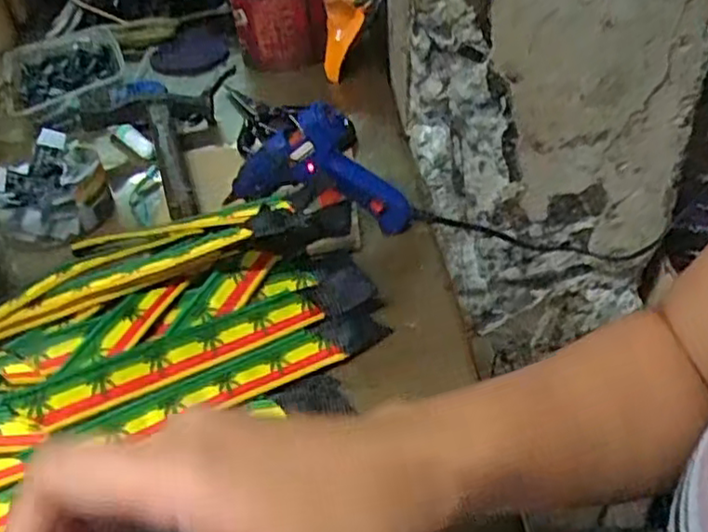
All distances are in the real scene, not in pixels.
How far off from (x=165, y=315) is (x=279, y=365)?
7.3 centimetres

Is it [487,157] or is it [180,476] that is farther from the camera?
[487,157]

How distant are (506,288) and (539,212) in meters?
0.08

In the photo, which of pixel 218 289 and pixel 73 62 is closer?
pixel 218 289

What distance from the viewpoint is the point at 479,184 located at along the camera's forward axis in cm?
57.6

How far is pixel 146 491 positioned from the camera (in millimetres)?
193

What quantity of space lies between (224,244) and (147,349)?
7.3 cm

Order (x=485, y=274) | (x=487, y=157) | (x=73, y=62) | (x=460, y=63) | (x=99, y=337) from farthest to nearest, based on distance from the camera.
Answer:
(x=73, y=62)
(x=485, y=274)
(x=487, y=157)
(x=460, y=63)
(x=99, y=337)

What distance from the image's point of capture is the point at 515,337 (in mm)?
661

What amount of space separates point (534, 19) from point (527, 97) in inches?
2.21

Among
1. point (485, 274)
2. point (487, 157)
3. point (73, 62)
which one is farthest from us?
point (73, 62)

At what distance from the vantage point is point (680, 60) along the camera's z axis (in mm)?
490

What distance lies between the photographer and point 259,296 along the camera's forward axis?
1.404ft

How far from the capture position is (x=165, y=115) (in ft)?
2.18

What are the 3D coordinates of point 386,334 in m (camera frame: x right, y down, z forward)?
(0.020, 0.042, 0.431)

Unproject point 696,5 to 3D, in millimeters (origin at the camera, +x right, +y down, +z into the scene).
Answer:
(227, -173, 464)

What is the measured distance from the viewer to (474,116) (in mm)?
529

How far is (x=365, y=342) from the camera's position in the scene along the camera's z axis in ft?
1.39

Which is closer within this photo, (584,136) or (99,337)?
(99,337)

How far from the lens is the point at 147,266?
1.364 feet

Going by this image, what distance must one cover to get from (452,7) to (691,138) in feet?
0.72

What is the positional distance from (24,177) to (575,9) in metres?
0.43

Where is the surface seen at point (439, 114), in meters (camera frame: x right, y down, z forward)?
(0.070, -0.124, 0.572)
